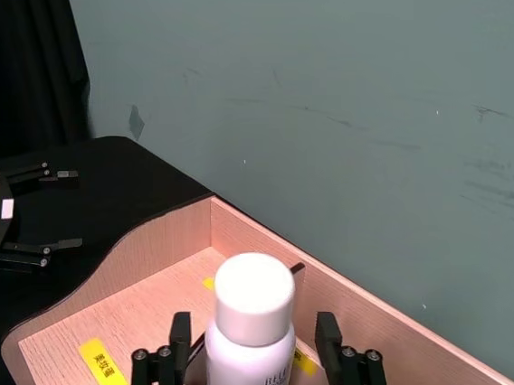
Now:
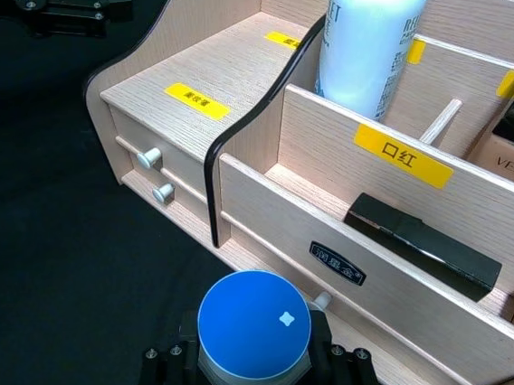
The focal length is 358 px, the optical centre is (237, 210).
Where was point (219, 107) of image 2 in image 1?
[120, 382]
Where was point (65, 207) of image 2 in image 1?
out of view
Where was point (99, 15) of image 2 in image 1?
[44, 261]
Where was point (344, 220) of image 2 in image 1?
out of view
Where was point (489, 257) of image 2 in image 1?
out of view
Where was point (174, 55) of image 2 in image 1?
[108, 298]
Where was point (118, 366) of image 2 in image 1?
out of view
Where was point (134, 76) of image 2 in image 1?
[60, 322]
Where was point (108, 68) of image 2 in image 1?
[30, 320]
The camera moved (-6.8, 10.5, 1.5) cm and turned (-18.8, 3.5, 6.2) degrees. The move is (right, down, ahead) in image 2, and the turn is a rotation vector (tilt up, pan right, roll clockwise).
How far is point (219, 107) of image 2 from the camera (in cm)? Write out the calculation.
Same point in image 1: (120, 382)
Lens distortion: small
With the camera's turn undone = (120, 382) rotated by (18.8, -3.5, -6.2) degrees = (120, 267)
Disparity in y = 267 - 107 = 160 px
Pixels from centre = 267 - 210 = 57 px
Depth = (focal length * move down - pixels from centre * move ahead) / disparity = (358 * 10.5 - 57 * 1.5) / 160 = (3759 - 85.5) / 160 = 3673.5 / 160 = 23.0 cm
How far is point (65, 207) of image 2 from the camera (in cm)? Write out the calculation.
Same point in image 1: out of view, so can't triangulate
Depth: about 28.3 cm
